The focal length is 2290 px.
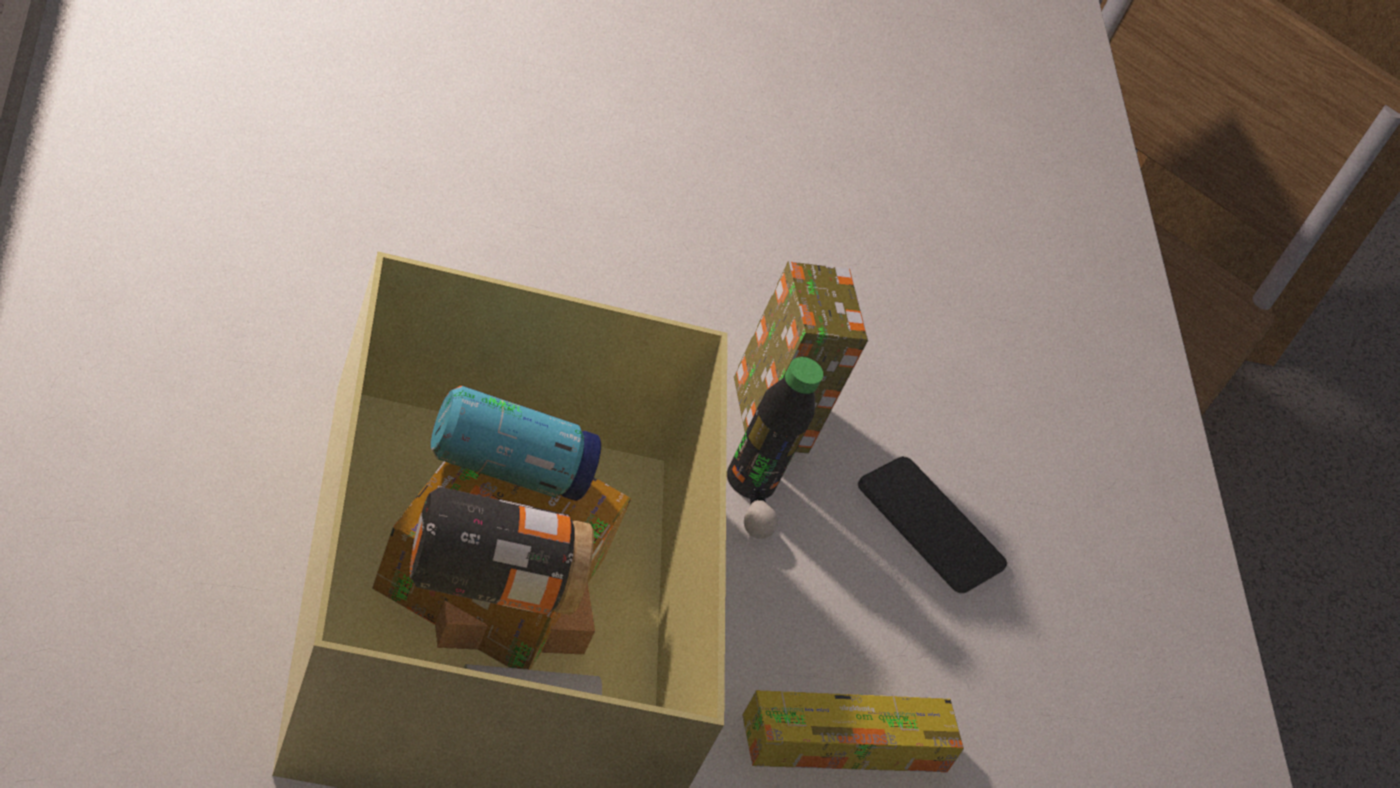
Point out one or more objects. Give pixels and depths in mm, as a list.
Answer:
- bulb (760, 516): 1999 mm
- box (805, 329): 1982 mm

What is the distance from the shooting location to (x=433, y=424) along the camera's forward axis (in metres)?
1.988

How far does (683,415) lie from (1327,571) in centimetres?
184.8

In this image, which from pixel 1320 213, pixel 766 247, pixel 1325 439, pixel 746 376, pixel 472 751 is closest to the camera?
pixel 472 751

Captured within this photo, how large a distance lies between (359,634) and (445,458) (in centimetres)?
15.6

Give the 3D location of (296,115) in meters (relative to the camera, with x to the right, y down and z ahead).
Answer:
(-0.387, -0.267, 2.199)

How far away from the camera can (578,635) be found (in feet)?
6.067

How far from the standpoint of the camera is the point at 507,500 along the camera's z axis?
1.847 m

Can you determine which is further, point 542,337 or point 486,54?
point 486,54

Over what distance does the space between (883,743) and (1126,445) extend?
527 mm

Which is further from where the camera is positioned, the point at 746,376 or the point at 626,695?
the point at 746,376

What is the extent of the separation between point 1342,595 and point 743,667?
1.861 m

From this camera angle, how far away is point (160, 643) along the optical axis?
175.9 cm

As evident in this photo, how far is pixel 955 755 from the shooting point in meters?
1.890

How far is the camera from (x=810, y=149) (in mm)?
2406

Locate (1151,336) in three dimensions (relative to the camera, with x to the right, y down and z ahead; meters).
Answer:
(0.468, -0.060, 2.374)

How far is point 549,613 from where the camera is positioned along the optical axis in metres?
1.784

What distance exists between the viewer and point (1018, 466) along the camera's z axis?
218.3 cm
